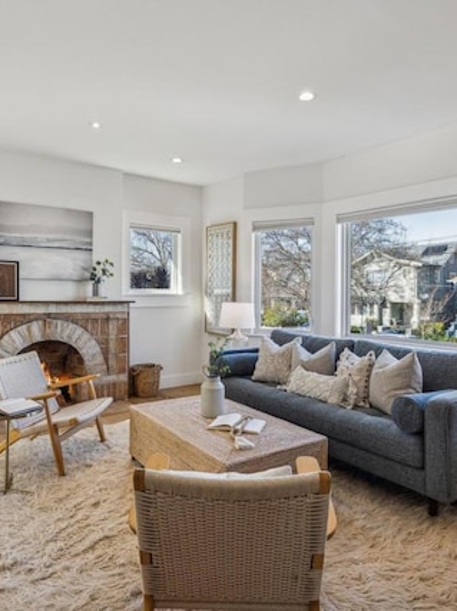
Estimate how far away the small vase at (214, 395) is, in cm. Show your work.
Endpoints: (212, 376), (212, 419)
Actual size ≈ 29.4 cm
Size in pixels = 419 - 376 = 43 px
Focal length ≈ 430 px
Distance = focal length · actual size / size in pixels = 430 · 29.4 / 43 = 294.0 cm
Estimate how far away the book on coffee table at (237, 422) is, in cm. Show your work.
Endpoints: (212, 420), (264, 428)
Actual size ≈ 33.5 cm
Size in pixels = √((264 - 212)² + (428 - 420)²) = 53 px
Distance = focal length · actual size / size in pixels = 430 · 33.5 / 53 = 271.8 cm
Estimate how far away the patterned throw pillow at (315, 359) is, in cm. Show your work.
Endpoints: (292, 358), (336, 358)
Actual size ≈ 37.4 cm
Size in pixels = 336 - 292 = 44 px
Distance = focal length · actual size / size in pixels = 430 · 37.4 / 44 = 365.5 cm
